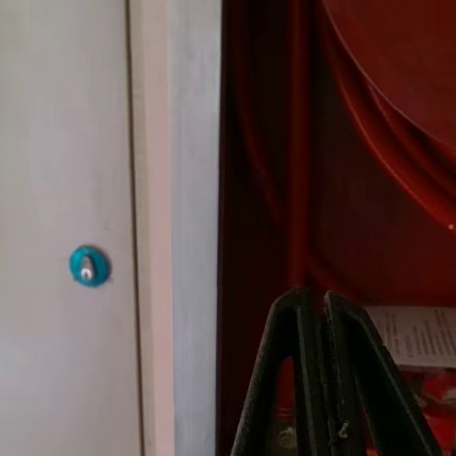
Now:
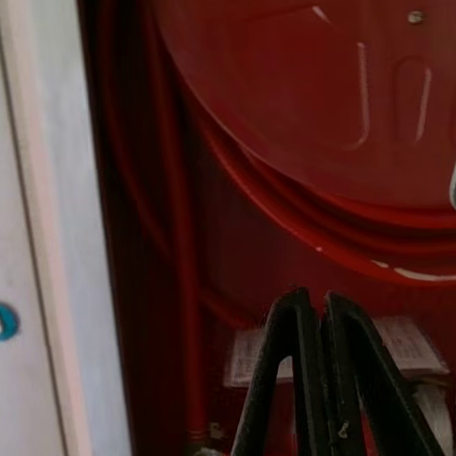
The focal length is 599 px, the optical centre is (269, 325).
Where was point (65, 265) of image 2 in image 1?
[173, 210]
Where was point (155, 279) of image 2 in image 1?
[260, 238]
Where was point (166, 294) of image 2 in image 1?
[269, 257]
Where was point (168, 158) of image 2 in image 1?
[291, 107]
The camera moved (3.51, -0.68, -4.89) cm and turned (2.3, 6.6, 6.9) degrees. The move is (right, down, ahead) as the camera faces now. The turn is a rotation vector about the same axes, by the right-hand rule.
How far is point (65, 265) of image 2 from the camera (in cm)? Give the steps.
In image 1: (173, 210)
Lens distortion: small
Corrected for the turn = (173, 210) rotated by (-2.3, -6.6, -6.9) degrees = (90, 249)
Shift in x = 90 - 65 = 25 px
Pixels from centre = 90 - 269 = -179 px
Depth = (focal length · move right - pixels from centre · move ahead) / shift = (599 · 3.51 - (-179) · (-4.89)) / 25 = (2102.49 - 875.31) / 25 = 1227.18 / 25 = 49.1 cm
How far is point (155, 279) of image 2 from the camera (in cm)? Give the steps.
In image 1: (260, 238)
Lens distortion: small
Corrected for the turn = (260, 238) rotated by (-2.3, -6.6, -6.9) degrees = (182, 268)
Shift in x = 182 - 155 = 27 px
Pixels from centre = 182 - 269 = -87 px
Depth = (focal length · move right - pixels from centre · move ahead) / shift = (599 · 3.51 - (-87) · (-4.89)) / 27 = (2102.49 - 425.43) / 27 = 1677.06 / 27 = 62.1 cm
